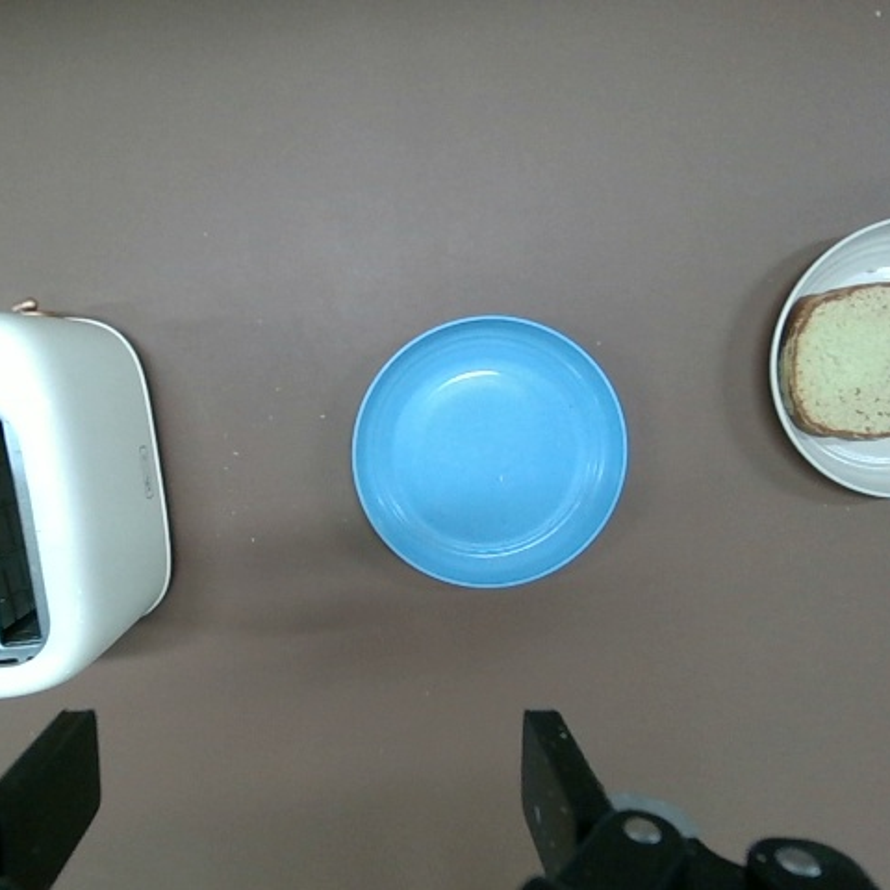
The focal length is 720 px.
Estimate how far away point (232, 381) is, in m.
0.546
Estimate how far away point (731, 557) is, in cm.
54.9
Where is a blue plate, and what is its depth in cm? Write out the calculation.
Position in the image: (490, 440)
Opposite edges: (353, 452), (625, 452)
Apparent size = 625 - 353 = 272 px
Actual size ~ 19.8 cm
Distance from the camera = focal length * actual size / apparent size = 720 * 19.8 / 272 = 52.4 cm
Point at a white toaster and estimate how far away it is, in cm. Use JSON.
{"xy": [28, 403], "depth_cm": 39.2}
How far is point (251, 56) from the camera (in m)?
0.517
